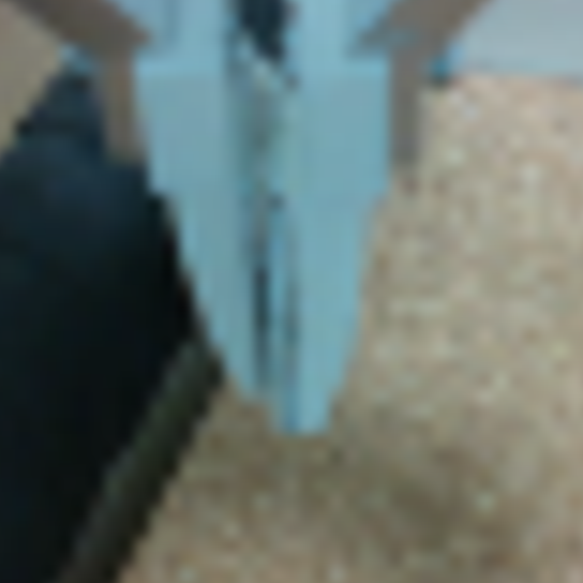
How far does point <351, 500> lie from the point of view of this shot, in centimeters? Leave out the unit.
34.6
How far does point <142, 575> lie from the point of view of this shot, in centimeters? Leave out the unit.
33.9
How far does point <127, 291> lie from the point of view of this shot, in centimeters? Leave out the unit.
18.3
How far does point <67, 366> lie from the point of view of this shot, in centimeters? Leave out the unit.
17.6
